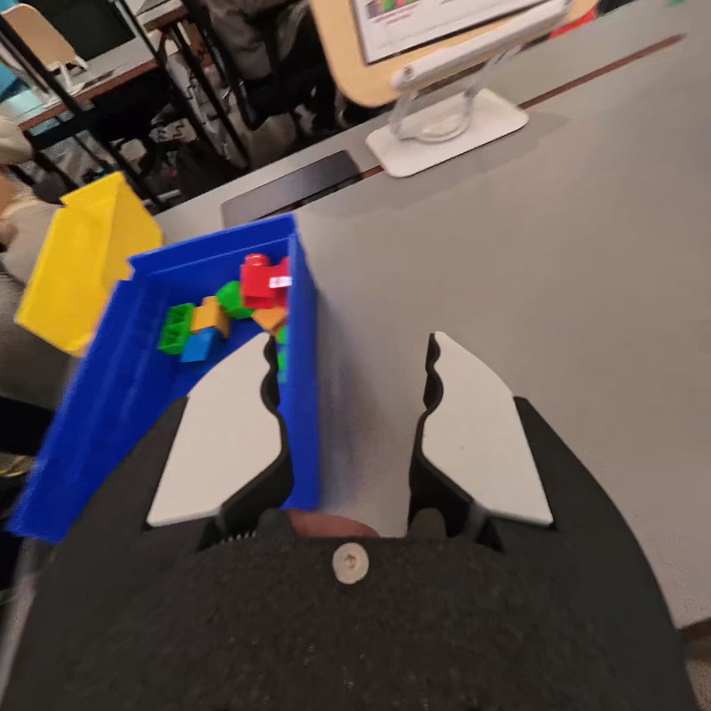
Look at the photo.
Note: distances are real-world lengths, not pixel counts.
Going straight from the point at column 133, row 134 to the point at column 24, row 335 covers 78 inches.
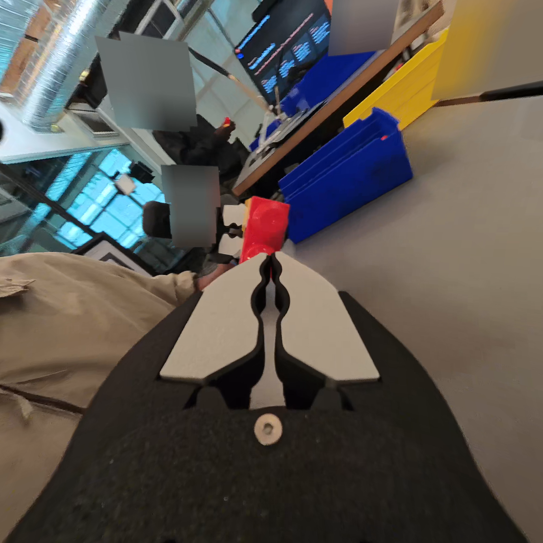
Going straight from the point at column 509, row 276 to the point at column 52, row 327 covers 21 inches.
